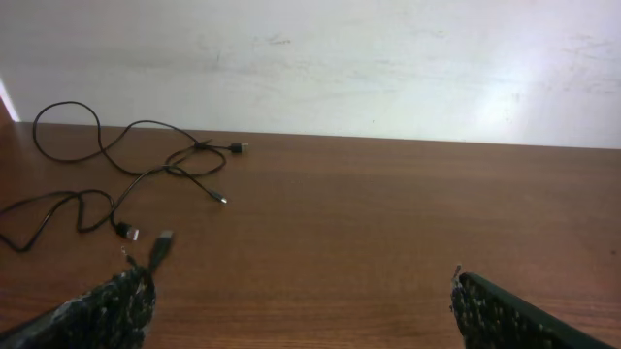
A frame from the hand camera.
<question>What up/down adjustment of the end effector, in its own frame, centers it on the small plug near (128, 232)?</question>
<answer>Down: 5.5in.</answer>
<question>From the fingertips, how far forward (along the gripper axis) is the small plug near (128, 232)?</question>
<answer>Roughly 8.4in.</answer>
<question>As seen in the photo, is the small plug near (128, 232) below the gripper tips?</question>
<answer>No.</answer>
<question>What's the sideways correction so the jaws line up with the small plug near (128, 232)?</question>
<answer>Left: 8.0in.</answer>
